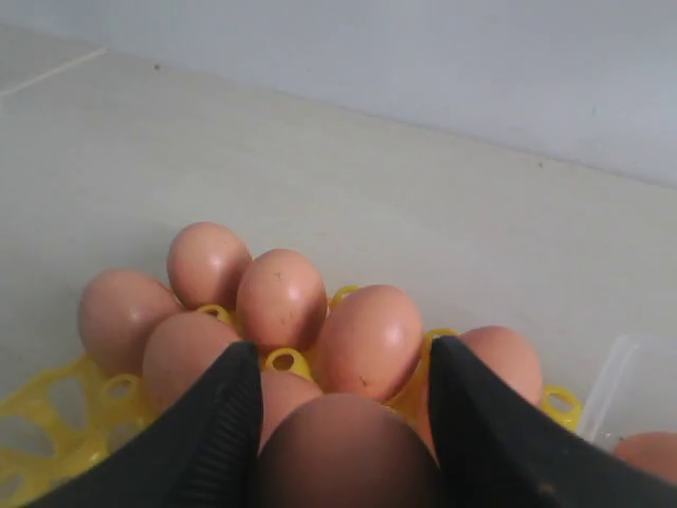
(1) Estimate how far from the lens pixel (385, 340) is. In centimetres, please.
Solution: 20.1 cm
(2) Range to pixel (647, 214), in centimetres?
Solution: 33.3 cm
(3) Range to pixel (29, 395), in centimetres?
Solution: 23.4 cm
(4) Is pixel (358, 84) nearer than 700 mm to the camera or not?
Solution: Yes
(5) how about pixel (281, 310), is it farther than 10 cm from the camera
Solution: Yes
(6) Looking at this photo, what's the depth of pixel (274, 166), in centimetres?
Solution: 42.5 cm
